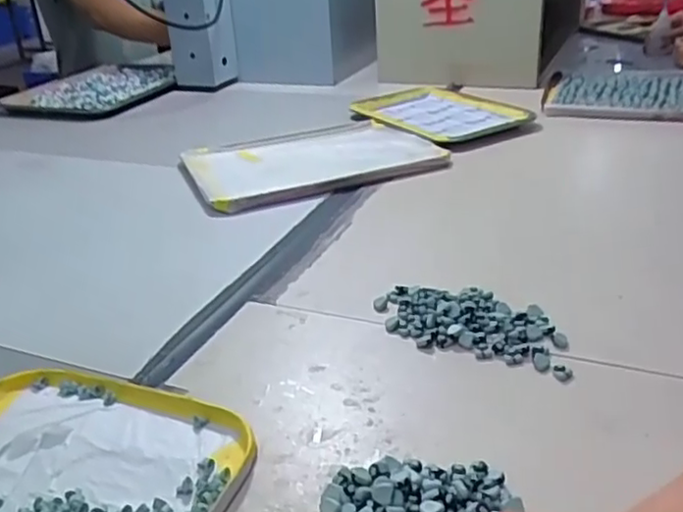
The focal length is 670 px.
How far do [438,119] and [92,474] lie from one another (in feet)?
2.566

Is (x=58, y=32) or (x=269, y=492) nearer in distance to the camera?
(x=269, y=492)

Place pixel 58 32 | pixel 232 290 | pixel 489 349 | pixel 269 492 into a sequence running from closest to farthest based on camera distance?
pixel 269 492 < pixel 489 349 < pixel 232 290 < pixel 58 32

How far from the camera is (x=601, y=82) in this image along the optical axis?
1158 mm

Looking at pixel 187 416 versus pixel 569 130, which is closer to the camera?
pixel 187 416

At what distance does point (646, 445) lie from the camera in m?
0.399

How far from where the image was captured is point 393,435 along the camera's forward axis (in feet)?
1.359

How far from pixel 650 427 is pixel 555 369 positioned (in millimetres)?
71

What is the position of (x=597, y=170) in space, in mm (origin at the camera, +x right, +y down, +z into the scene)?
(388, -130, 1011)

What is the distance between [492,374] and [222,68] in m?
0.992

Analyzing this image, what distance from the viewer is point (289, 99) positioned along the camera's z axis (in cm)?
124.5

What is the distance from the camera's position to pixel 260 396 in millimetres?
453

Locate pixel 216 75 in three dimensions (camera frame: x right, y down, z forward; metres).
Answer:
(-0.241, -0.348, 1.280)

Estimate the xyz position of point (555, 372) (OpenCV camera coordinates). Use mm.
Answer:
(148, 80, 460)

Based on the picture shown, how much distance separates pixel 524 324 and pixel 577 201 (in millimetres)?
578

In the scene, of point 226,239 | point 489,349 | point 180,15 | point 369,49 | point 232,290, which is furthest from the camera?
point 369,49

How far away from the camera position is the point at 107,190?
937mm

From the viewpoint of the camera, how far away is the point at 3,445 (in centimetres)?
41.3

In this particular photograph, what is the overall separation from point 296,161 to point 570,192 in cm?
43.0

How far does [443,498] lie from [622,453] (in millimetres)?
121

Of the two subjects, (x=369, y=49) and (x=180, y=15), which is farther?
(x=369, y=49)

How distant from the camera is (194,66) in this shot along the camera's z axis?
1278 millimetres

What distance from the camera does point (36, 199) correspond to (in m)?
0.967
